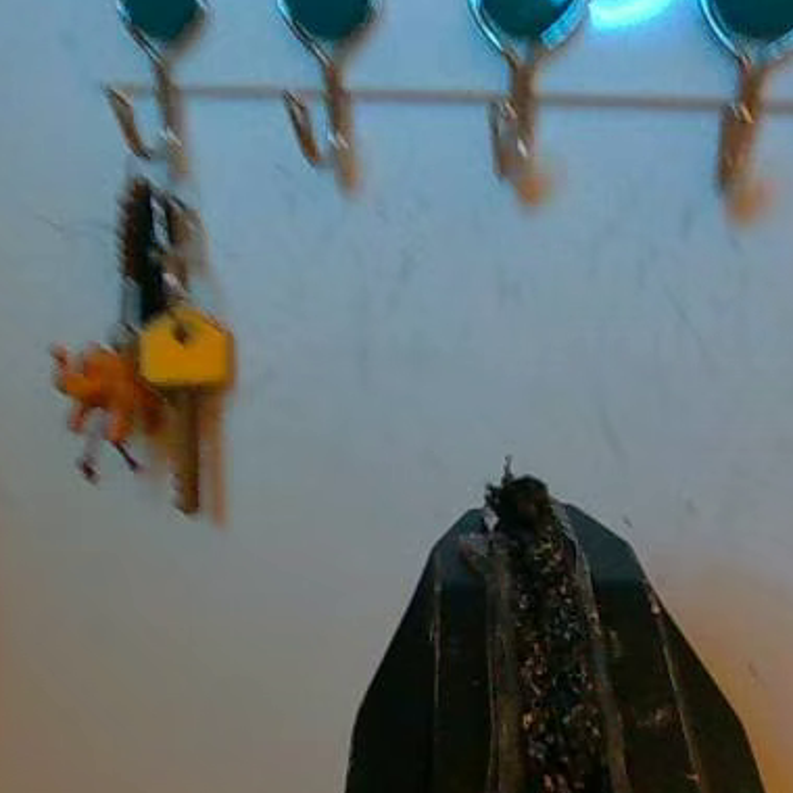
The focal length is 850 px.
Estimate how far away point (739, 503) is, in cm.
14.9
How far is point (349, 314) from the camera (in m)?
0.17
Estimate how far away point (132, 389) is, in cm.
19.2
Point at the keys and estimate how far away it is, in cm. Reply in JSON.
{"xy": [165, 368], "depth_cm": 18.5}
